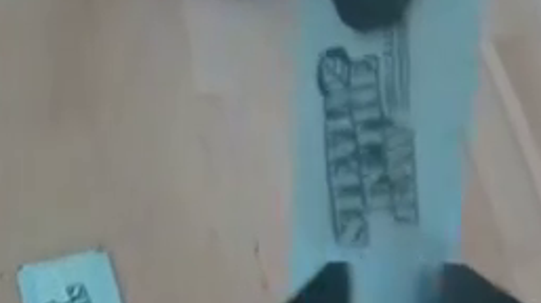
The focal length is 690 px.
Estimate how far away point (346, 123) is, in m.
0.12
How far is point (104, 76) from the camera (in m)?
0.33
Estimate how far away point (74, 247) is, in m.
0.28
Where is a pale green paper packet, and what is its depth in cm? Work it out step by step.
Location: (390, 81)
Edges: (297, 119), (467, 130)
Span in the image = √((467 - 297)² + (130 - 119)²) = 170 px
Physical span ≈ 3.0 cm
Distance from the camera = focal length · physical span / span in the image = 690 · 3.0 / 170 = 12.2 cm
